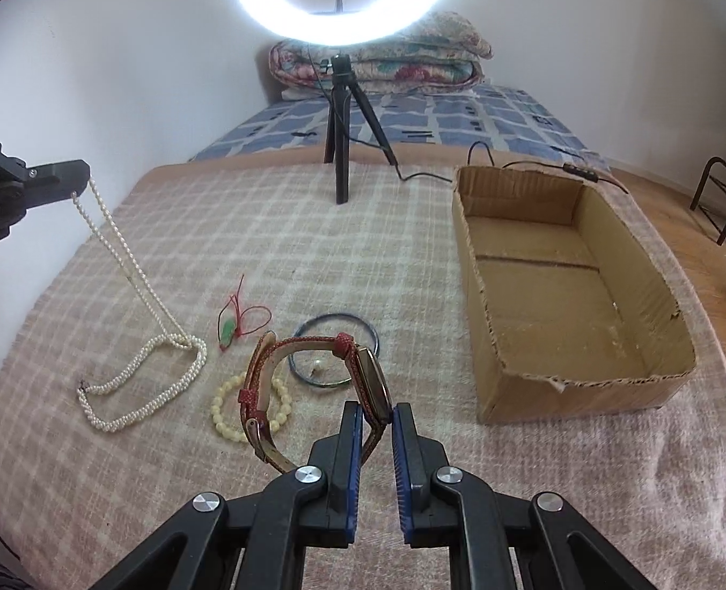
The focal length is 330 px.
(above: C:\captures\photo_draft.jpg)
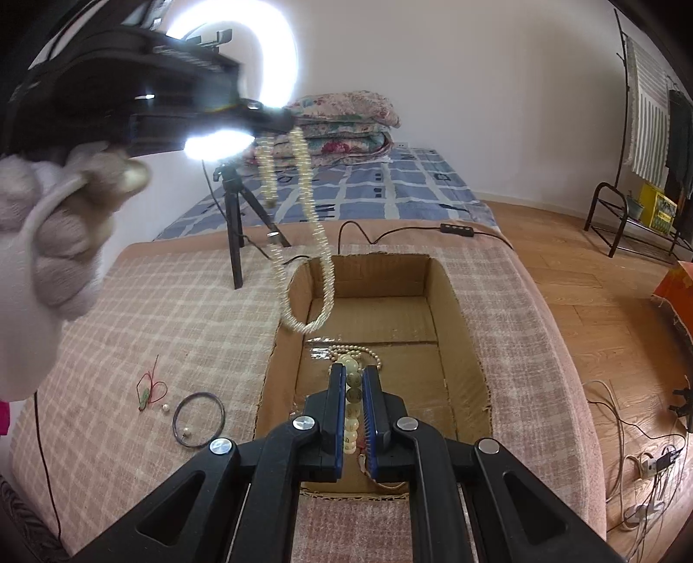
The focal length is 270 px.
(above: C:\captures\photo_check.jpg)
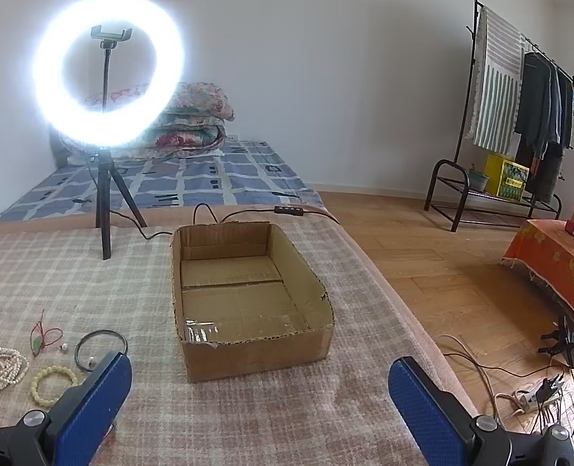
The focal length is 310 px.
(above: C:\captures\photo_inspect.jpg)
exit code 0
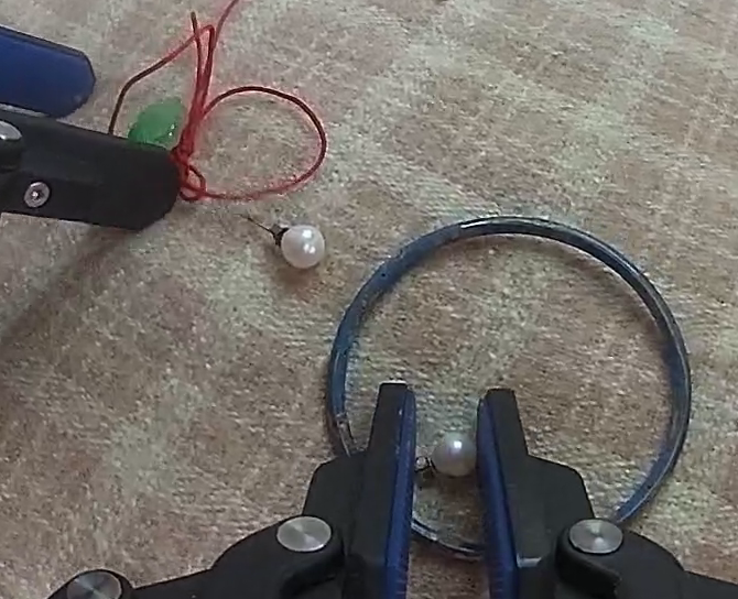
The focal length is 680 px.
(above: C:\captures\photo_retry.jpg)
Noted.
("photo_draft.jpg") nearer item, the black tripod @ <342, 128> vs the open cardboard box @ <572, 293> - the open cardboard box
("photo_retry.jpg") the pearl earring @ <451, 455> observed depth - 12.1 centimeters
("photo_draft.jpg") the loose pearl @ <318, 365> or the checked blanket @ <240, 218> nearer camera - the loose pearl
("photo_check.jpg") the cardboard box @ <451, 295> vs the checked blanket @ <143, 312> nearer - the cardboard box
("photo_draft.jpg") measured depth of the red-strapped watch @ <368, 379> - 11.2 centimeters
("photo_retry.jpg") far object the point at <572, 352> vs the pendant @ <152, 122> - the pendant @ <152, 122>
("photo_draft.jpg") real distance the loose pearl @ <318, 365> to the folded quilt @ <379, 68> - 108.3 centimeters
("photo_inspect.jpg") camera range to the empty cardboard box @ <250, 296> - 43.2 centimeters
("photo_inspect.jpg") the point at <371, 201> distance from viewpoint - 197.1 centimeters
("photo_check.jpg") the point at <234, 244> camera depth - 40.0 centimeters
